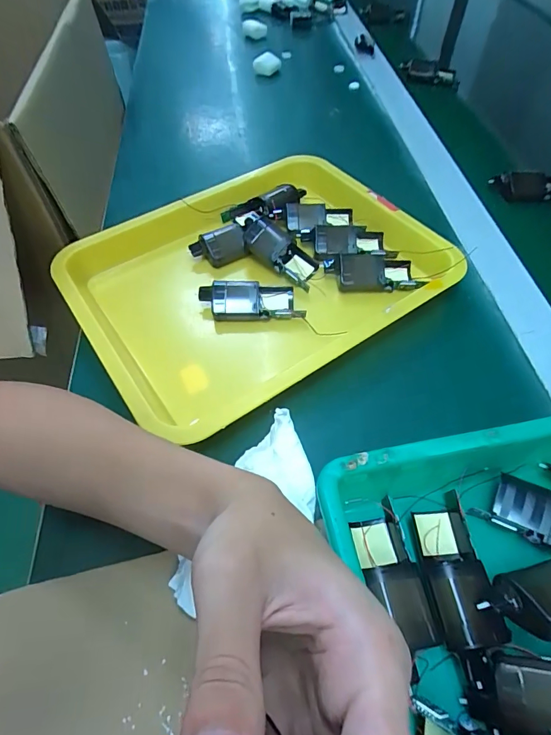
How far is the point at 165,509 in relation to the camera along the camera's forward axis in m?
0.215

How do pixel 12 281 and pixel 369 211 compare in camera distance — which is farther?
pixel 369 211

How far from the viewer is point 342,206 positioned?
1.565 ft

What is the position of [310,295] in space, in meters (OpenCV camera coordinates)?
(0.034, -0.071, 0.414)

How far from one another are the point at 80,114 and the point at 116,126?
8.5cm

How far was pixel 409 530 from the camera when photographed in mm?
273

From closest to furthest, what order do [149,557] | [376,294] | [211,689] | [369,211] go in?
[211,689], [149,557], [376,294], [369,211]

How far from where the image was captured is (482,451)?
26.0 centimetres

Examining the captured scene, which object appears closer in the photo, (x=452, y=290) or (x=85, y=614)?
(x=85, y=614)

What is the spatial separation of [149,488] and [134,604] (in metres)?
0.095

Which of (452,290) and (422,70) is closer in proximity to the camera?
(452,290)

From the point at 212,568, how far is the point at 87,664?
17.9 centimetres

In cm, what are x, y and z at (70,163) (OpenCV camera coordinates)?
(-53.1, -52.9, 109.3)

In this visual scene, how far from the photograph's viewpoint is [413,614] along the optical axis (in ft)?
0.783

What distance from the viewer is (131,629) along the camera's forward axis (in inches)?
10.03

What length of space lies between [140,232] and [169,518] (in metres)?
0.333

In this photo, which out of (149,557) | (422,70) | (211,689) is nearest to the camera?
(211,689)

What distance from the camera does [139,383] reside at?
0.336 m

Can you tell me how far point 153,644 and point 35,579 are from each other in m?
0.089

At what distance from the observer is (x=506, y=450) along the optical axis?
0.875ft

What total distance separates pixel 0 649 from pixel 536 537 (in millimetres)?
332

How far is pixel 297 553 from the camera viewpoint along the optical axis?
15.1 centimetres

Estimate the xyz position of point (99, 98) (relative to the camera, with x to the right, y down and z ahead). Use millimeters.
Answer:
(-367, -561, 880)
